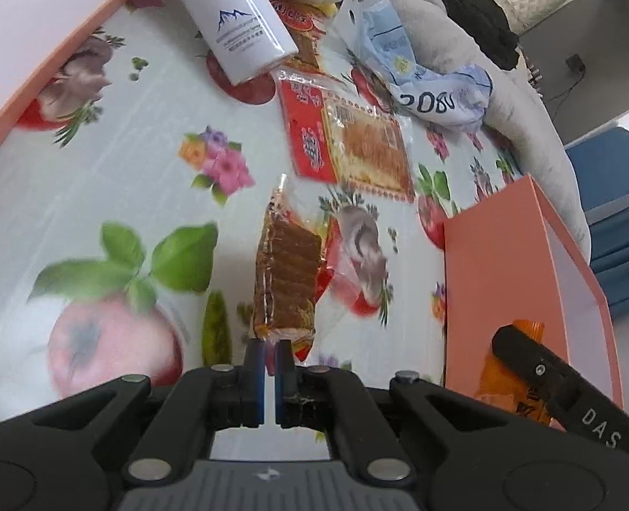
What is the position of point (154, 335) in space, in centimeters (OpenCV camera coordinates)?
(-8.1, 4.1, 19.2)

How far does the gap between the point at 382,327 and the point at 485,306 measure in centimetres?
10.7

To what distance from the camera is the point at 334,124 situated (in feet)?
1.204

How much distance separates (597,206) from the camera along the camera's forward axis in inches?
58.83

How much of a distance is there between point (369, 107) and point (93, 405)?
1.382 feet

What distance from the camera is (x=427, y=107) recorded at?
47.1 centimetres

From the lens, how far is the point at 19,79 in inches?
7.07

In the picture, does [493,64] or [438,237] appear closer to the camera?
[438,237]

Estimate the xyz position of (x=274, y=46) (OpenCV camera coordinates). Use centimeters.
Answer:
(-2.6, -15.2, 26.8)

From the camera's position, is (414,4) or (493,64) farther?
(493,64)

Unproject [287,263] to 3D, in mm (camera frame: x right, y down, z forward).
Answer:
(-11, 3, 172)

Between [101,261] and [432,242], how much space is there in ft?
1.078

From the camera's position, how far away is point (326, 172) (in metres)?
0.337

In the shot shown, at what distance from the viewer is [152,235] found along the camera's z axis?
213 millimetres

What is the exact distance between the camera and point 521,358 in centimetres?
23.5

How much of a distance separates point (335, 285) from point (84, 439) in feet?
0.792

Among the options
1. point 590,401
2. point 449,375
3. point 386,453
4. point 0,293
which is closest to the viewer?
point 386,453

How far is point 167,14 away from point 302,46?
15.2 centimetres

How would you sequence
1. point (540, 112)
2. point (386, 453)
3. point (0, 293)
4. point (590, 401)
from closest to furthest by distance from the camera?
point (386, 453), point (0, 293), point (590, 401), point (540, 112)

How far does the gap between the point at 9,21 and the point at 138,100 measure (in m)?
0.119

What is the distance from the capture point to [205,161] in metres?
0.257

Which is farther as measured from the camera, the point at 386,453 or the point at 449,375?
the point at 449,375

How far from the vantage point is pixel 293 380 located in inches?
4.13
